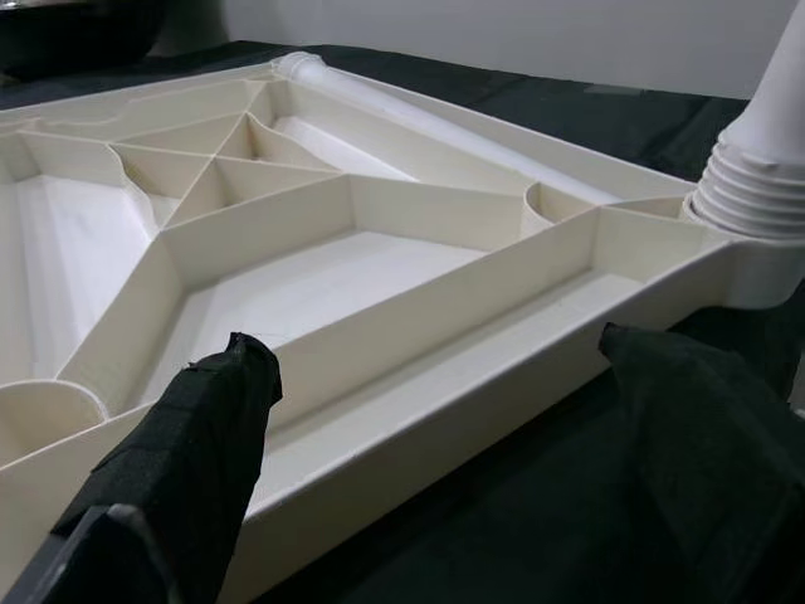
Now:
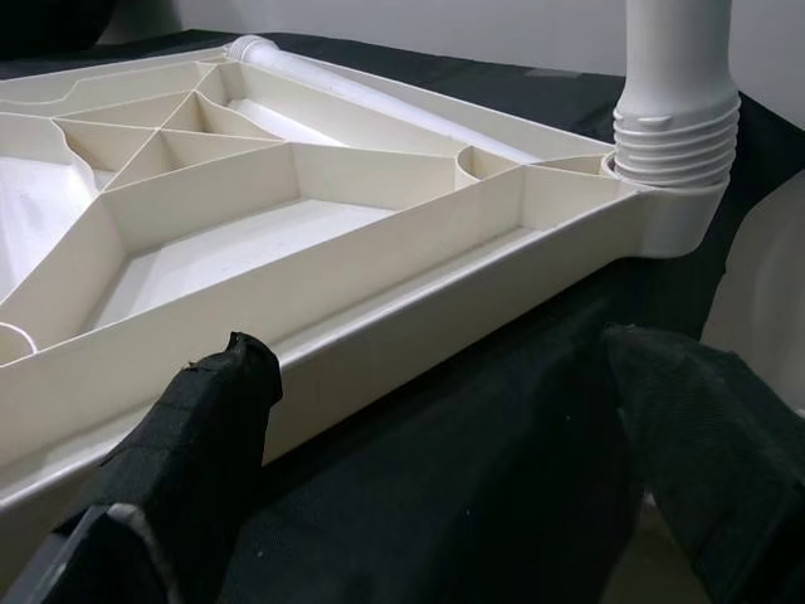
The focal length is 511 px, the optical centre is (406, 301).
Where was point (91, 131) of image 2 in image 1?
[146, 157]
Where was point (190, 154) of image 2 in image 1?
[245, 183]
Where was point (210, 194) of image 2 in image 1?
[267, 228]
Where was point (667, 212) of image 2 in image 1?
[759, 262]
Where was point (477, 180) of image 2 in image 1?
[550, 223]
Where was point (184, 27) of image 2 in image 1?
[232, 37]
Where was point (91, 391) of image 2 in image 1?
hidden
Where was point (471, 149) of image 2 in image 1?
[538, 185]
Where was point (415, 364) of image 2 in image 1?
[493, 435]
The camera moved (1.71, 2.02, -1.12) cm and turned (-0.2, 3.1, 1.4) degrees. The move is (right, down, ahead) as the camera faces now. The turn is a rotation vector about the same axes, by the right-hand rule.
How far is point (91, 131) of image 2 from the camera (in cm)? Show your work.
In image 1: (146, 157)
Lens distortion: small
Without the rotation = (146, 157) rotated by (0.2, -3.1, -1.4) degrees = (106, 158)
Shift in y = 158 - 131 = 27 px
Pixels from centre = 158 - 301 = -143 px
Depth = (focal length × move down - pixels from centre × move ahead) / shift = (511 × 2.02 - (-143) × (-1.12)) / 27 = (1032.22 - 160.16) / 27 = 872.06 / 27 = 32.3 cm
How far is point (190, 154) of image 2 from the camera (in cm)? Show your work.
In image 1: (245, 183)
Lens distortion: small
Without the rotation = (245, 183) rotated by (0.2, -3.1, -1.4) degrees = (211, 183)
Shift in y = 183 - 154 = 29 px
Pixels from centre = 183 - 301 = -118 px
Depth = (focal length × move down - pixels from centre × move ahead) / shift = (511 × 2.02 - (-118) × (-1.12)) / 29 = (1032.22 - 132.16) / 29 = 900.06 / 29 = 31.0 cm
